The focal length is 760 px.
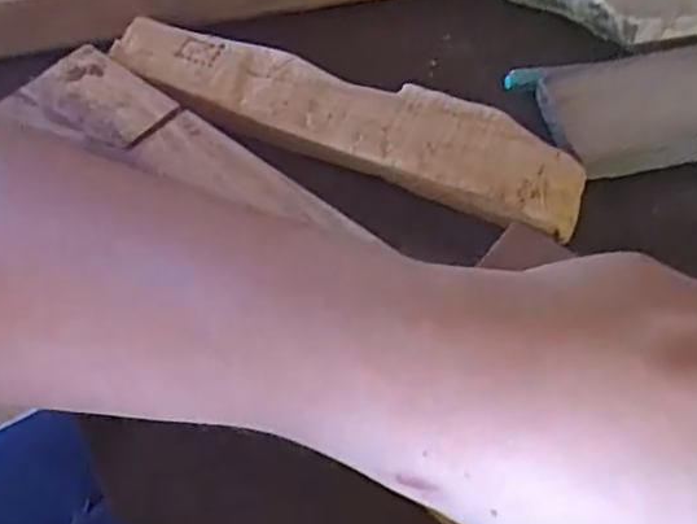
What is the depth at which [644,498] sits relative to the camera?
0.550 feet

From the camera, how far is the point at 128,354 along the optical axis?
0.649 feet

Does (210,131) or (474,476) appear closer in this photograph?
(474,476)

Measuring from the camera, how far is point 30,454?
44.3 centimetres

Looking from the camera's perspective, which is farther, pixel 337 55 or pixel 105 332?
pixel 337 55

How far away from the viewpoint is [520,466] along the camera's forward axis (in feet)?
0.539

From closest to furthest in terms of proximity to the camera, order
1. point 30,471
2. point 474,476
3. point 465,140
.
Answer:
point 474,476 < point 465,140 < point 30,471

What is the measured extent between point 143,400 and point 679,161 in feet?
0.727

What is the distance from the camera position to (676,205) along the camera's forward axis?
0.301 metres

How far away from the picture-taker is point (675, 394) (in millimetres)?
174

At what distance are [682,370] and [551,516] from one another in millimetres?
46

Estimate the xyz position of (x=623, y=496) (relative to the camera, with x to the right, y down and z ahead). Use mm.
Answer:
(60, 51, 167)

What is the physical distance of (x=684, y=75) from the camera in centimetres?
30.3

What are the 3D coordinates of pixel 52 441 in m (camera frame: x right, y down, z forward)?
(-0.173, 0.105, 0.448)

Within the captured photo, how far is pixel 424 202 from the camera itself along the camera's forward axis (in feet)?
1.000

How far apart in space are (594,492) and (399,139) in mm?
173

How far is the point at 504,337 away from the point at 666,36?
8.53 inches

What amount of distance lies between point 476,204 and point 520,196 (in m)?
0.017

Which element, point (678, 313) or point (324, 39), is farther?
point (324, 39)

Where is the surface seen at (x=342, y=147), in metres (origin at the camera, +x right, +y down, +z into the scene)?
(-0.002, -0.046, 0.304)

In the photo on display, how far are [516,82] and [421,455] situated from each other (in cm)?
21.5

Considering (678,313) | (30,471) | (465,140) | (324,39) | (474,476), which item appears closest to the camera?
(474,476)

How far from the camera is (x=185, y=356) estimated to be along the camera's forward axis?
7.54 inches
